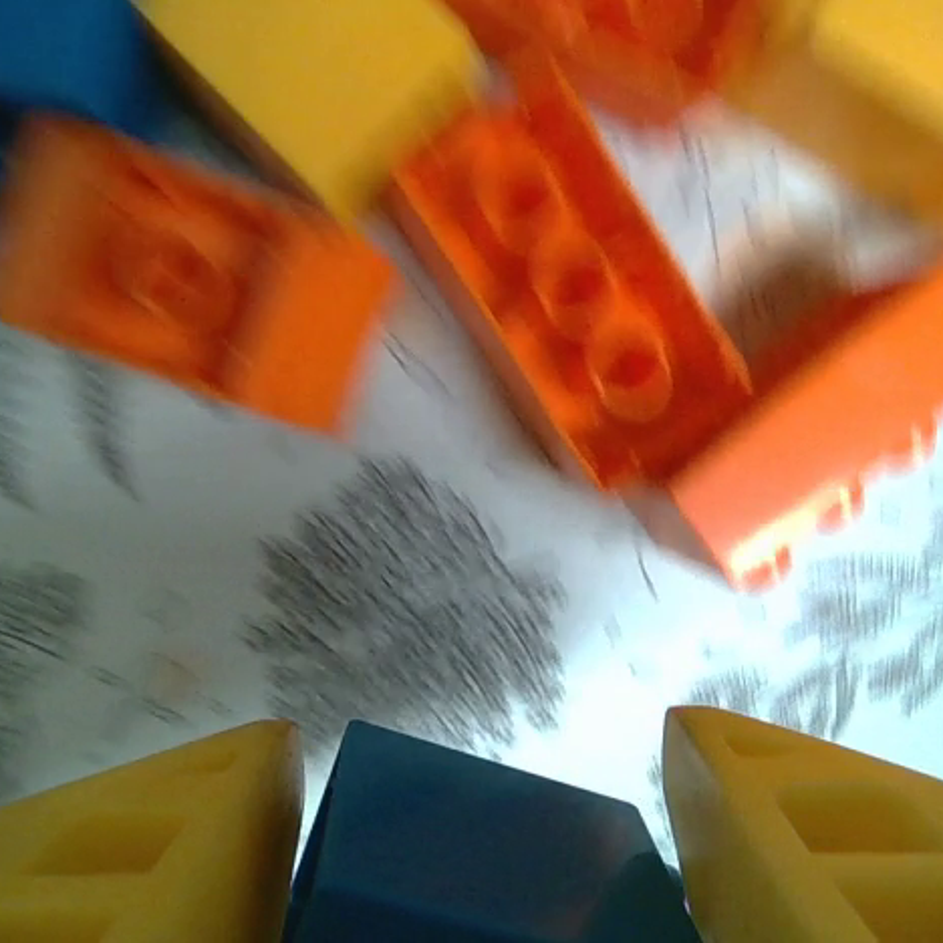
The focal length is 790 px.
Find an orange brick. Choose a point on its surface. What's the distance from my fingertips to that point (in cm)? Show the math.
Where the fingertips would meet: pixel (475, 747), depth ≈ 9.4 cm
Orange brick: pixel (142, 258), depth ≈ 11.9 cm
Forward = object depth - fingertip depth = 11.9 - 9.4 = 2.5 cm
Right of the fingertips ≈ -5.0 cm
Down from the fingertips ≈ -6.5 cm
Total distance = √(forward² + right² + down²) = √(2.5² + (-5.0)² + (-6.5)²) = 8.6 cm
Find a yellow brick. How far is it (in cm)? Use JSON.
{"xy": [903, 77], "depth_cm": 12.0}
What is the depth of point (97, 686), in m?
0.141
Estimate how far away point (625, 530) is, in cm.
15.1
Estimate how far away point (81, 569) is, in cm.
14.0
